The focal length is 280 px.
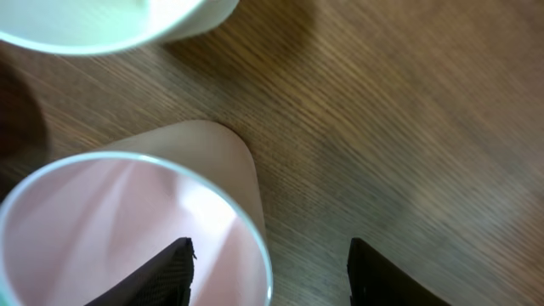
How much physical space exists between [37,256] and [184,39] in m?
0.106

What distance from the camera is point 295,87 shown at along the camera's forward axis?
14.2 cm

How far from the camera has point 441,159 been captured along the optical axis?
0.505ft

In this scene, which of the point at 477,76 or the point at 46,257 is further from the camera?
the point at 477,76

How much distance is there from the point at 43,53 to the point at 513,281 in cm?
31.0

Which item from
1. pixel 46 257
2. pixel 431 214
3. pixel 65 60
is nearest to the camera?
pixel 46 257

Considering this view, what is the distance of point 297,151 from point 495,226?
0.133m

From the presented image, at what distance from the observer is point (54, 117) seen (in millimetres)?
148

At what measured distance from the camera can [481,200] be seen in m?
0.162

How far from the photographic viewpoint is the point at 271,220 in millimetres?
168

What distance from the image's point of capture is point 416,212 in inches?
6.50

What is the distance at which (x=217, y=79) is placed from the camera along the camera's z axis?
0.141m

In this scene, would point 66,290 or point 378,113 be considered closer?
point 66,290

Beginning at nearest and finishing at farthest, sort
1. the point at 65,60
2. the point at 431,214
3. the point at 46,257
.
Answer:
the point at 46,257 → the point at 65,60 → the point at 431,214

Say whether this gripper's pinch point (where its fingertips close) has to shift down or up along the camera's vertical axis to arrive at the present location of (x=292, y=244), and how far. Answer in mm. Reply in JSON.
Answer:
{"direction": "down", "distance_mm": 23}

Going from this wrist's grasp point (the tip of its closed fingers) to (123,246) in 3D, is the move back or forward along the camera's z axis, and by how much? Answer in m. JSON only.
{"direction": "forward", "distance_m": 0.026}

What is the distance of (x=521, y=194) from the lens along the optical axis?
0.161 meters

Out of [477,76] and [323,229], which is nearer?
[477,76]

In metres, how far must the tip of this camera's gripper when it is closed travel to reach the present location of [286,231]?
0.077

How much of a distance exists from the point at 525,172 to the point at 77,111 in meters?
0.252

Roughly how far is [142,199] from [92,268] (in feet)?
0.141

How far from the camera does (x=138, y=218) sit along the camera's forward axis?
0.136 m

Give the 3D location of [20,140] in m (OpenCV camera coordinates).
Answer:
(-0.141, -0.007, 0.153)

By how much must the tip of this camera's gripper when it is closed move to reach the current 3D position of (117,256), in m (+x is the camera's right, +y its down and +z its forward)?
(-0.065, 0.010, 0.022)

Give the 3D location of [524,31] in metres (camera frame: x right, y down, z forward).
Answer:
(0.122, -0.059, 0.132)

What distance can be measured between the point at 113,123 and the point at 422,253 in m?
0.201

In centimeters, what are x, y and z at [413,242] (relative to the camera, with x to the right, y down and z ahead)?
(8.9, 5.6, 17.2)
